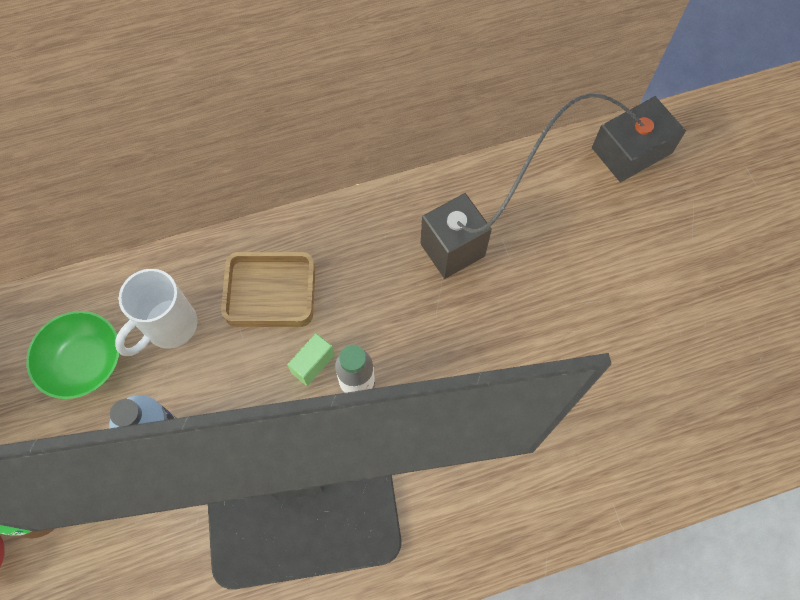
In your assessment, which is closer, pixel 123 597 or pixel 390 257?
pixel 123 597

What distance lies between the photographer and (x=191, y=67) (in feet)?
3.76

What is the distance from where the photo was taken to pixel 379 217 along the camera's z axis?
1041 mm

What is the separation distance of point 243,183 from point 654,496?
3.135ft

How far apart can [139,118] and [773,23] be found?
1758mm

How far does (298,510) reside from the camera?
885mm

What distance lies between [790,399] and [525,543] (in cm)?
38.4

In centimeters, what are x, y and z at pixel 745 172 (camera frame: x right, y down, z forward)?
(49.0, -18.1, 106.8)

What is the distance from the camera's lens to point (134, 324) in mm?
895

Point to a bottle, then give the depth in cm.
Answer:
[354, 369], 84.8 cm

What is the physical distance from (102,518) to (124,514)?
2.3 cm

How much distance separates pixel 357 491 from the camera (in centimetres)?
89.3

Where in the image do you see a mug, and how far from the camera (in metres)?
[150, 303], 0.972 metres

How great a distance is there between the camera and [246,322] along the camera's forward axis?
965 mm

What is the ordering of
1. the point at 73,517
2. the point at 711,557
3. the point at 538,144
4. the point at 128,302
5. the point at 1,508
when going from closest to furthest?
the point at 1,508 → the point at 73,517 → the point at 538,144 → the point at 128,302 → the point at 711,557

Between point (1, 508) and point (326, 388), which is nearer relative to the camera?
point (1, 508)

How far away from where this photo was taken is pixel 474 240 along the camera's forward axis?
94.2cm

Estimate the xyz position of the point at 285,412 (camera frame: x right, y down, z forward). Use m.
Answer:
(-0.074, 0.073, 0.488)

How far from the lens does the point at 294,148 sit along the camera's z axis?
1.42m
